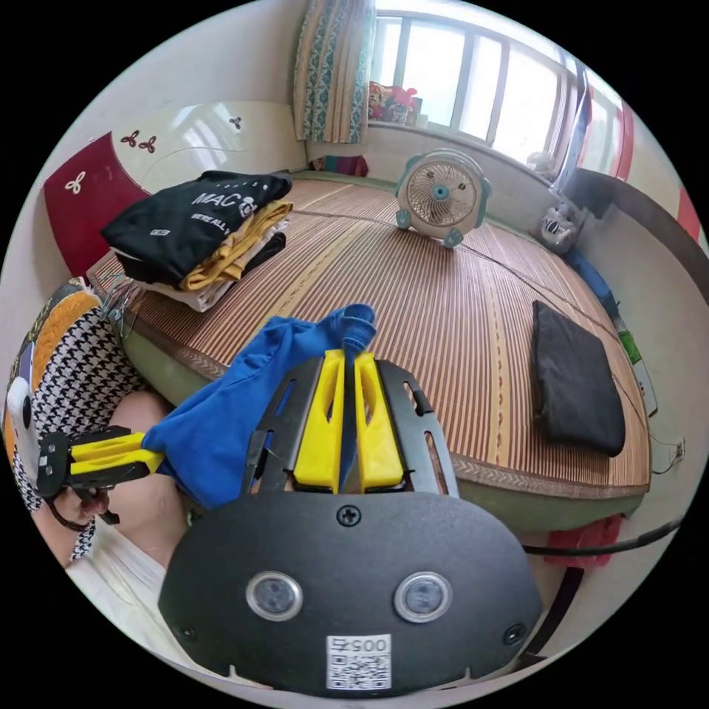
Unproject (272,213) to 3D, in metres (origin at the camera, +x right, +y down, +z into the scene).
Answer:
(-0.185, -0.321, 0.363)

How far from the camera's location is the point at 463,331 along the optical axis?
0.37 m

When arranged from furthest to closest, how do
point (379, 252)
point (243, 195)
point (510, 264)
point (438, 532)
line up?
1. point (510, 264)
2. point (379, 252)
3. point (243, 195)
4. point (438, 532)

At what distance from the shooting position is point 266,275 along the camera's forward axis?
16.34 inches

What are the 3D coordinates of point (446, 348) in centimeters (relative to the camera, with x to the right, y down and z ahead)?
(15.6, -2.4, 34.5)

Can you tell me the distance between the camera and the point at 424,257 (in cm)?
52.0

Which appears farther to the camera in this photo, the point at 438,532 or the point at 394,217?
the point at 394,217

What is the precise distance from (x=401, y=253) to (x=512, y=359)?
38.3 cm

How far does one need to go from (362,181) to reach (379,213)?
2.447 feet

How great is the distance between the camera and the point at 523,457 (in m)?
0.24

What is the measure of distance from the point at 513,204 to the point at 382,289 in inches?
60.79

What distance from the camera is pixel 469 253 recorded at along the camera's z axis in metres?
0.58

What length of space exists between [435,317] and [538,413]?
256mm

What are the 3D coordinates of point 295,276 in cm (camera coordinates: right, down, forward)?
(-13.3, -18.3, 41.7)

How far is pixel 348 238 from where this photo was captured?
53.4cm

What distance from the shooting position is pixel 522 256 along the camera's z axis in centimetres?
69.5

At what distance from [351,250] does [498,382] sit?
0.45 m

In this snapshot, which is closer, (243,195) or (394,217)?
(243,195)

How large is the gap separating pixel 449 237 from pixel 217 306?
0.67m

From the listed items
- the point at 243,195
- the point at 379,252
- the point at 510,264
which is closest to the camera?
the point at 243,195

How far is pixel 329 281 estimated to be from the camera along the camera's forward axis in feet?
1.36

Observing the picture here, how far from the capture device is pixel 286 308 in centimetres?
36.3
